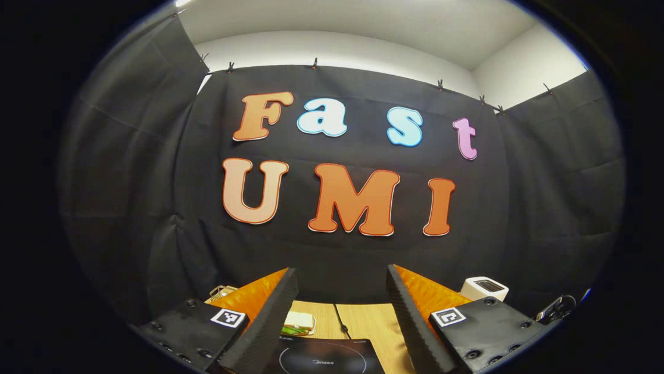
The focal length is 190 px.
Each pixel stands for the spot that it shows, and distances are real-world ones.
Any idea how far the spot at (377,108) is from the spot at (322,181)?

21.1 inches.

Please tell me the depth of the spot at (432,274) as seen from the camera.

29.5 inches.

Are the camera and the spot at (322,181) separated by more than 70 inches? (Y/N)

N.

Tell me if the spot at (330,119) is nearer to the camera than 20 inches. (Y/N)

N.

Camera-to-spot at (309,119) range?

34.3 inches.

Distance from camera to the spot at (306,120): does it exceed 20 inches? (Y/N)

Y.

